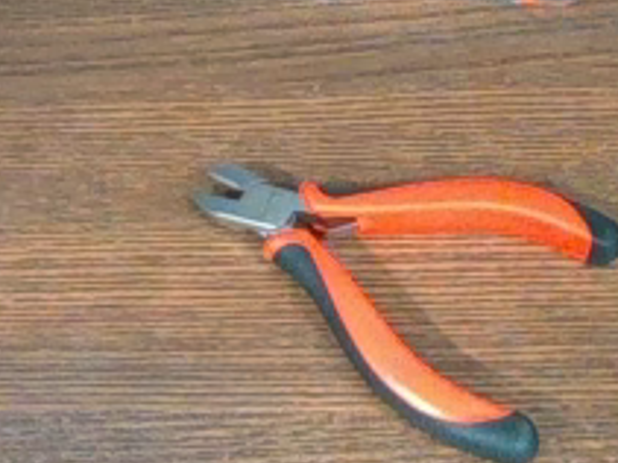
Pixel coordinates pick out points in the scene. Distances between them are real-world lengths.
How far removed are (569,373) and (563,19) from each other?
0.114 m

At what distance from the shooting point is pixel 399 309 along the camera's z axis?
241 millimetres

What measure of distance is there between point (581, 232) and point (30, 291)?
14.3 cm

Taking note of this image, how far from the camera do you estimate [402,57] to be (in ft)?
0.922

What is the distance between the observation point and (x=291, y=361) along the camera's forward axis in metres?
0.238

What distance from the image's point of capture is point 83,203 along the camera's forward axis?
269 millimetres

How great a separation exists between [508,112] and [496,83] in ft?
0.037

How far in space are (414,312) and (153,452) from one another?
71 millimetres

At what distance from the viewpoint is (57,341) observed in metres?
0.249

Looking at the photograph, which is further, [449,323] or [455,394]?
[449,323]

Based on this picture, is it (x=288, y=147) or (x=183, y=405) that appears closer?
(x=183, y=405)

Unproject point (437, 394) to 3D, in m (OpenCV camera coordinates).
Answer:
(0.030, 0.037, 0.216)

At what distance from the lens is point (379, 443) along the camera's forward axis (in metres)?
0.225

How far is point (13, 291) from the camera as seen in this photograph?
0.844 ft

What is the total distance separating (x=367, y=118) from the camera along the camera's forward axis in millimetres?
272

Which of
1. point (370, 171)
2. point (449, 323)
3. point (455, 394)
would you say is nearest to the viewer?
point (455, 394)

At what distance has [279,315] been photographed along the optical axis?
0.245m

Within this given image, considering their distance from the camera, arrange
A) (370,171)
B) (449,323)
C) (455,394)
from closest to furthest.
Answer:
(455,394) → (449,323) → (370,171)

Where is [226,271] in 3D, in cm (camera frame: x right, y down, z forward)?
(-2.1, 1.0, 25.3)

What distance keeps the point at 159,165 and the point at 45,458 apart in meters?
0.085

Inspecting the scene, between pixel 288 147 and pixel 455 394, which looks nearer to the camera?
pixel 455 394

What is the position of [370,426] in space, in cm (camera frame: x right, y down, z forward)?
(1.5, 4.6, 22.7)

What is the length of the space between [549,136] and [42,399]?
150 millimetres
